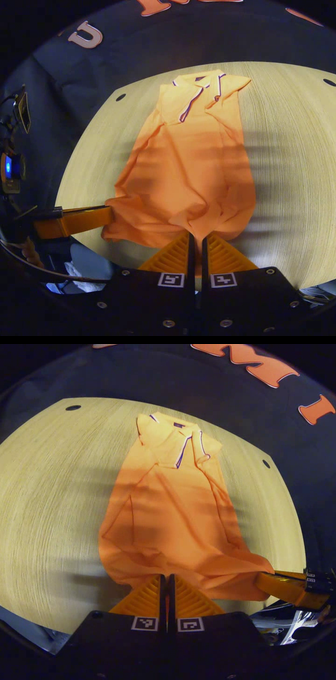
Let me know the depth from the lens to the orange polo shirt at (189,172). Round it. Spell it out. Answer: twenty-four centimetres
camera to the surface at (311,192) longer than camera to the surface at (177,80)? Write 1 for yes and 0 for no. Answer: 0
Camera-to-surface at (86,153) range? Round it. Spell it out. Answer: forty-seven centimetres
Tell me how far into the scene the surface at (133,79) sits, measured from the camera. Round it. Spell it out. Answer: sixty-three centimetres
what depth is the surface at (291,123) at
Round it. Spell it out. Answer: twenty-one centimetres
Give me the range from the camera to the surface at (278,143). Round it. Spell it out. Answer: twenty centimetres
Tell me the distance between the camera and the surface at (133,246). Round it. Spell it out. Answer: twenty-four centimetres
